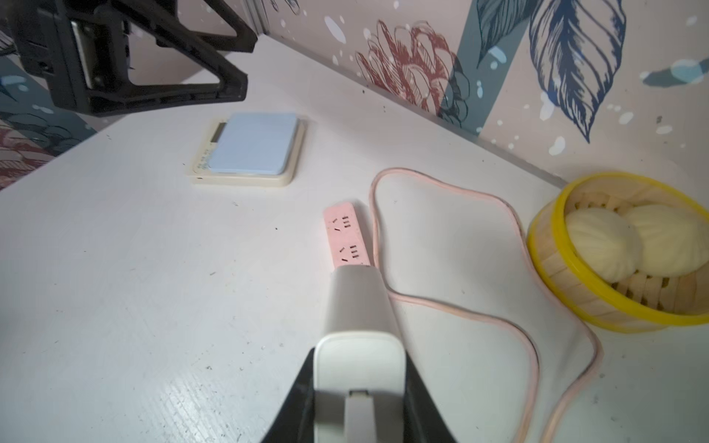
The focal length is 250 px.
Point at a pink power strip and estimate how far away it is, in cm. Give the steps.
Location: (345, 240)
Endpoints: (328, 242), (361, 232)
Apparent size = √((361 - 328)² + (242 - 232)²) = 34 px
True size ≈ 4.4 cm
Distance from the camera = focal length · true size / apparent size = 250 · 4.4 / 34 = 32.4 cm
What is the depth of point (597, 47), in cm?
29.9
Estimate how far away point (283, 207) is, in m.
0.388
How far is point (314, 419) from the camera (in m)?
0.068
